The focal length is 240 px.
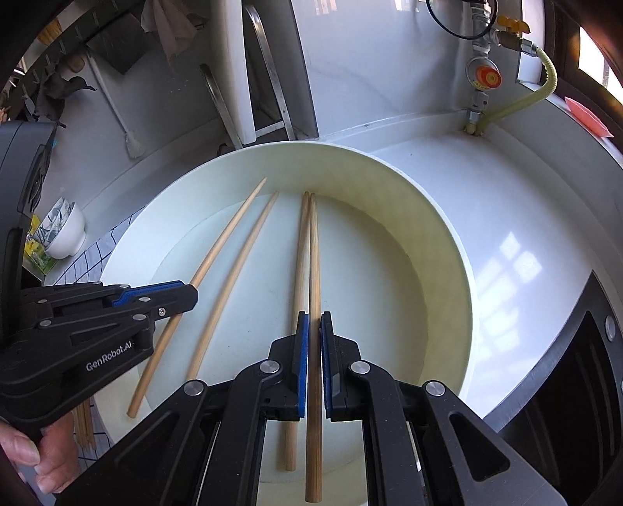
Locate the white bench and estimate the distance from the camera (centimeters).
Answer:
[506,202], 22.3 centimeters

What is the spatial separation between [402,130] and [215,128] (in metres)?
0.362

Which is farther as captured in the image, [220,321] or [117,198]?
[117,198]

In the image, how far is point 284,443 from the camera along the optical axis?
0.406 ft

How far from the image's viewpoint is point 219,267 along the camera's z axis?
20.7cm

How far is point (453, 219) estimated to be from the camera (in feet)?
0.731

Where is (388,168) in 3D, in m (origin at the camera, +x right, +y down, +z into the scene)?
(0.056, -0.071, 0.160)

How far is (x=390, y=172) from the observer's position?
0.160m

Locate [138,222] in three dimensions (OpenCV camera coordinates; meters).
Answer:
(-0.171, -0.042, 0.188)

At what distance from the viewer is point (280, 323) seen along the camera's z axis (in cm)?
17.1

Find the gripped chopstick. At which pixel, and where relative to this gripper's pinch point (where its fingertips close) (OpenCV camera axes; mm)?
[314, 264], offset (0, -37, 49)

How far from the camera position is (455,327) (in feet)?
0.368

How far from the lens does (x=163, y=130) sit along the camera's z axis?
1.181 feet

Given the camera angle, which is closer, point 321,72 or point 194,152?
point 321,72

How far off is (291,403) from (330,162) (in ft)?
0.614

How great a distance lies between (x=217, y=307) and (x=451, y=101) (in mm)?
447

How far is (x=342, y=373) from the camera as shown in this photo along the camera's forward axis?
3.08 inches

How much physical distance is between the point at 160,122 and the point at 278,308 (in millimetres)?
453

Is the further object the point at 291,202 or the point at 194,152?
the point at 194,152
